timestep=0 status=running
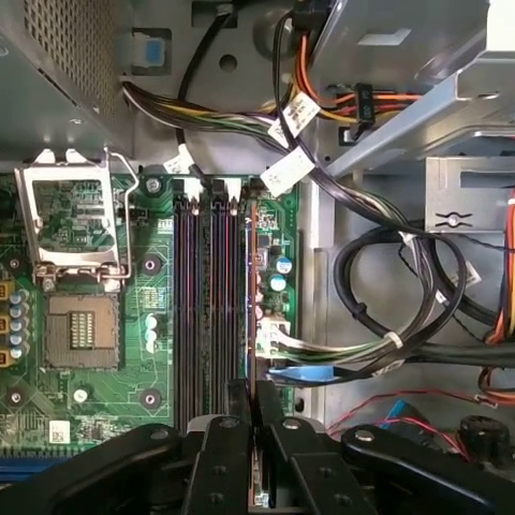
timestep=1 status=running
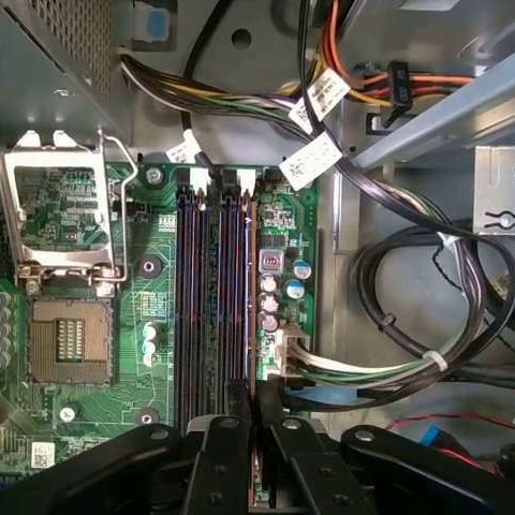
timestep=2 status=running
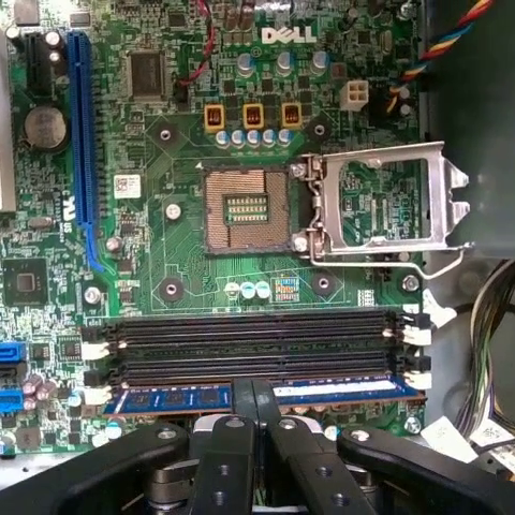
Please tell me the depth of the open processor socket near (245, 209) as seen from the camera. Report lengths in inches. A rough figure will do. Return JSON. {"estimate_in": 8}
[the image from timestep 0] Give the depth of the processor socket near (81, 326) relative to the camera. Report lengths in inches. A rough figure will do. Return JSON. {"estimate_in": 9}
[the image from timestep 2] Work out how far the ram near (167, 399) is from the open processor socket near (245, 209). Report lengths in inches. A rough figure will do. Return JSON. {"estimate_in": 4}
